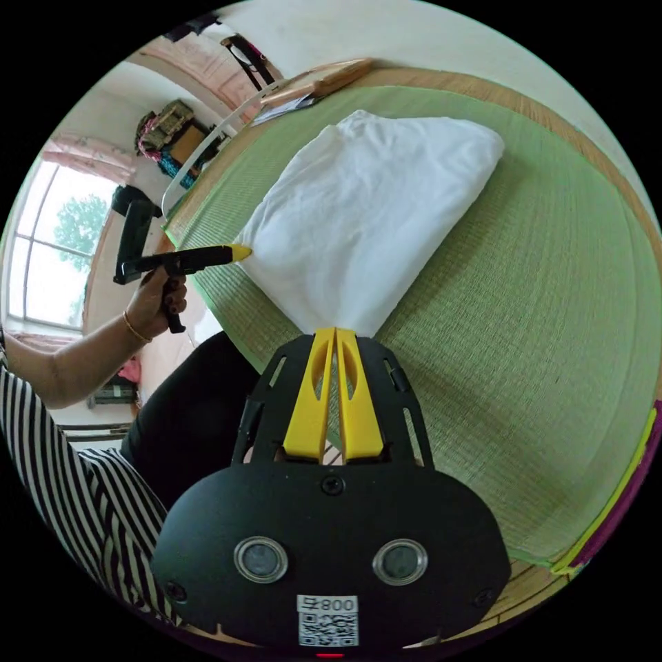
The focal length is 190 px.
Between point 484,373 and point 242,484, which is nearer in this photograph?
point 242,484

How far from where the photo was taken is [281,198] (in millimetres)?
294

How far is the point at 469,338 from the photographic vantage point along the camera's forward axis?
178mm

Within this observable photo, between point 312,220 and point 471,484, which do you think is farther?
point 312,220

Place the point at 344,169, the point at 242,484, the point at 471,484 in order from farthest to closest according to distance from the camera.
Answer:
1. the point at 344,169
2. the point at 471,484
3. the point at 242,484

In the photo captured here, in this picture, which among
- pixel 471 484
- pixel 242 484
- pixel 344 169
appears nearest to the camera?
pixel 242 484

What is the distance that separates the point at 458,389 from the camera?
176 mm

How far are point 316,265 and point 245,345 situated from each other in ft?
0.564

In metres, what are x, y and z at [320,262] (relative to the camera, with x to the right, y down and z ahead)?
(-0.018, -0.097, 0.248)

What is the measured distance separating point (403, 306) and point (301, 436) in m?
0.187

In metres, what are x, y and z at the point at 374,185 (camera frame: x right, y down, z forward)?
(0.060, -0.218, 0.230)

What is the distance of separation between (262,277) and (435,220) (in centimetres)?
25.9

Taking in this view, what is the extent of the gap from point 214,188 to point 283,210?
0.480m

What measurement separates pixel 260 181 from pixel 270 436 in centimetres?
54.4

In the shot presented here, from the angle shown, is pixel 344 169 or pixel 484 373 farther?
pixel 344 169

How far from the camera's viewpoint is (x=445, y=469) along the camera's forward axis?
0.165 meters

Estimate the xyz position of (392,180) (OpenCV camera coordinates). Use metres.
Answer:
(0.086, -0.225, 0.220)

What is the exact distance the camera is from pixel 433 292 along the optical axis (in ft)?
0.655

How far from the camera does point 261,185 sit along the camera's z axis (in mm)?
364

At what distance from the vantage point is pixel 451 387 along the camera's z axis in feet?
0.589

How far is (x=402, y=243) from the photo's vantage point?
0.207m

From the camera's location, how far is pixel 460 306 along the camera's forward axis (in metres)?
0.186

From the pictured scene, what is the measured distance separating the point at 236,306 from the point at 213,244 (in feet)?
0.707
